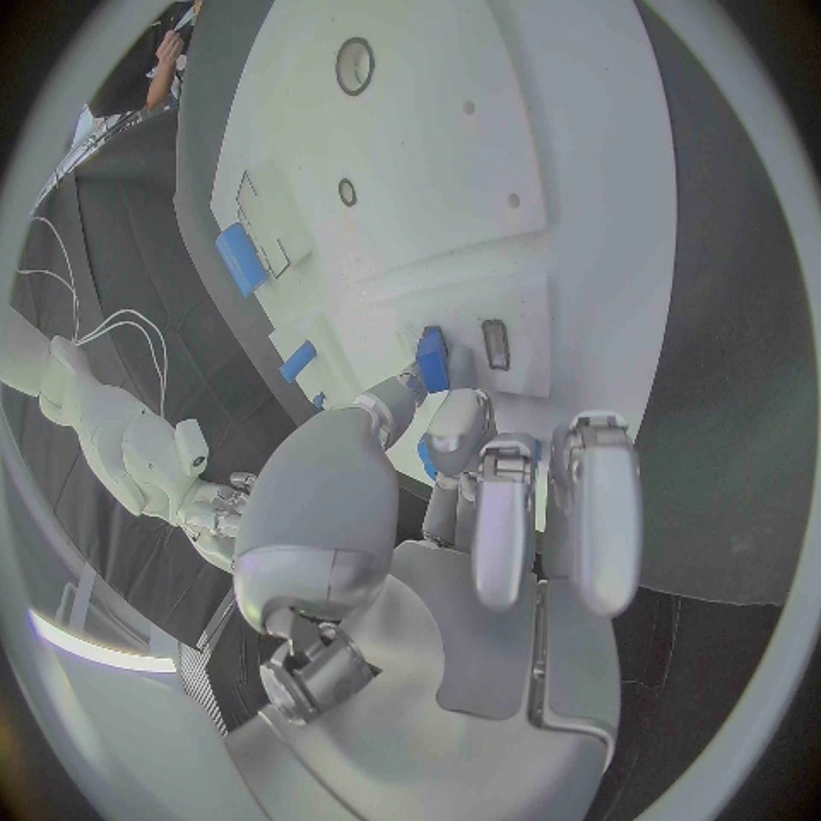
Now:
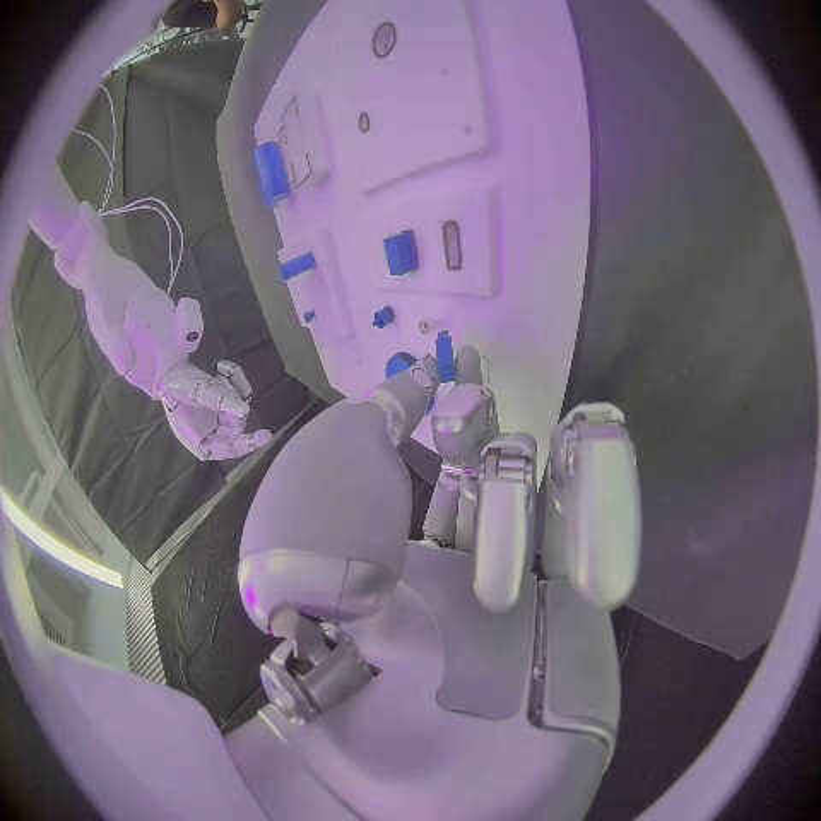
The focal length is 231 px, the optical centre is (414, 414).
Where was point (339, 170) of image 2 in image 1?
[324, 251]
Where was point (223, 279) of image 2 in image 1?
[216, 353]
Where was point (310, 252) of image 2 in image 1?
[307, 341]
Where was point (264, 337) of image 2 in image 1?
[268, 397]
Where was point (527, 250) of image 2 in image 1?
[590, 345]
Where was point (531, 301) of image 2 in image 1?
[591, 395]
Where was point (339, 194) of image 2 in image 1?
[330, 278]
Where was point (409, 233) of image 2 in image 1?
[438, 332]
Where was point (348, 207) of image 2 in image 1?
[344, 293]
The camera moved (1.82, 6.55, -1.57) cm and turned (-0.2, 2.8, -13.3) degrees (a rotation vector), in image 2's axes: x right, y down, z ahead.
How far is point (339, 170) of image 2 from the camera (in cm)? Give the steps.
Same point in image 1: (324, 251)
Lens distortion: too large to triangulate
Depth by eye ≈ 15.2 cm
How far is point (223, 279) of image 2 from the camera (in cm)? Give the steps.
Same point in image 1: (216, 353)
Lens distortion: too large to triangulate
Depth by eye ≈ 73.3 cm
